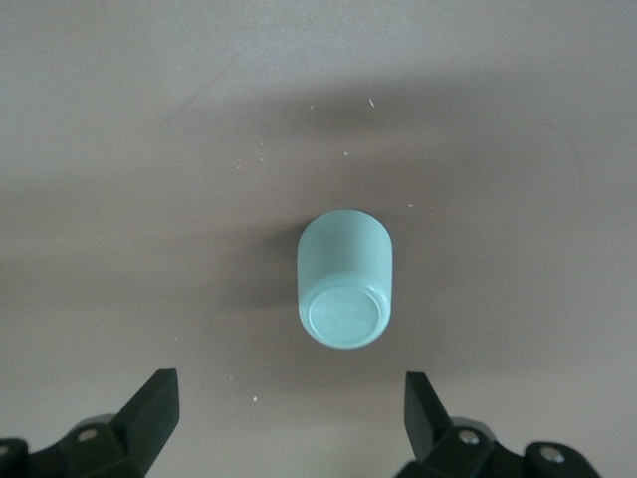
Prompt: What is the projected distance from the fingertips to the light blue cup along the approach direction (millimeters)?
Response: 79 millimetres

Prompt: how much do we translate the arm in the plane perpendicular to the gripper's axis to target the light blue cup
Give it in millimeters.
Response: 26 millimetres to the right, 36 millimetres up

